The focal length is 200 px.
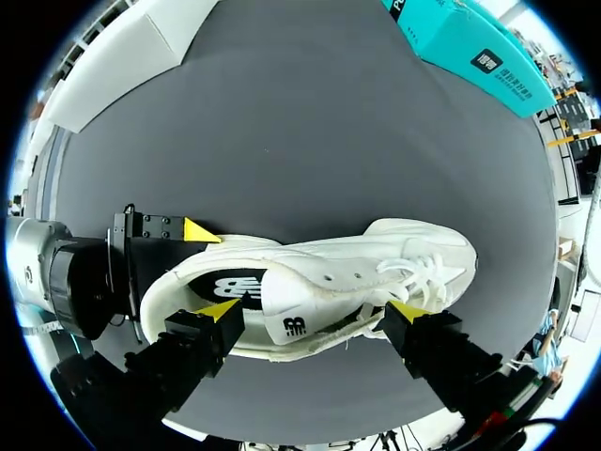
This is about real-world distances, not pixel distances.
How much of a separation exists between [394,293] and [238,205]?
0.160 meters

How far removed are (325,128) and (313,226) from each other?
0.107 m

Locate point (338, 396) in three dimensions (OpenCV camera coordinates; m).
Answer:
(0.033, 0.230, 0.201)

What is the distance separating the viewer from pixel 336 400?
0.660 feet

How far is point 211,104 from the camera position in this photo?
0.180 m

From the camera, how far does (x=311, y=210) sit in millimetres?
193

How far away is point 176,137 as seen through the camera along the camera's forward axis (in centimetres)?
17.8

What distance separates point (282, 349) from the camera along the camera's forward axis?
107 mm

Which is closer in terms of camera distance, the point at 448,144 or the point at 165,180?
the point at 165,180

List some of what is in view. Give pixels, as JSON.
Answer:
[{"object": "laces", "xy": [423, 272]}]

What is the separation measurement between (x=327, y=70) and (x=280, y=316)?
269 mm

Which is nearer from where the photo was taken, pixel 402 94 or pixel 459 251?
pixel 459 251

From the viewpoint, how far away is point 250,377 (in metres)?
0.191

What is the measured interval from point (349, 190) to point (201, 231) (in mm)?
147

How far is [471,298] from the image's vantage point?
21.5 cm

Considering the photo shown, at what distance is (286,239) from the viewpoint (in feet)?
0.629

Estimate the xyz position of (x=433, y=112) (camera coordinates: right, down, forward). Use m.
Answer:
(0.166, -0.167, 0.202)

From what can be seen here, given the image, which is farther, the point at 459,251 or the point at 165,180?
the point at 165,180
